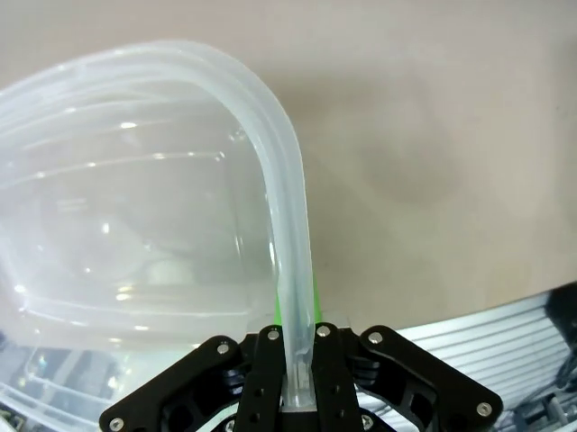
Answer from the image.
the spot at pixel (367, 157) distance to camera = 18.3 cm.
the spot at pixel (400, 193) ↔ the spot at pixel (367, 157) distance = 3.2 cm.
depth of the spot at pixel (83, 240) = 19.1 cm.
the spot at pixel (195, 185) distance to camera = 17.6 cm.
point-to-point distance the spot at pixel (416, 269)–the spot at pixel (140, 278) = 18.6 cm.
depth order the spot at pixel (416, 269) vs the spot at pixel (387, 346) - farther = The spot at pixel (416, 269).
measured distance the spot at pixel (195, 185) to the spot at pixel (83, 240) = 9.3 cm.
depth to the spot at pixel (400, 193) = 19.1 cm.
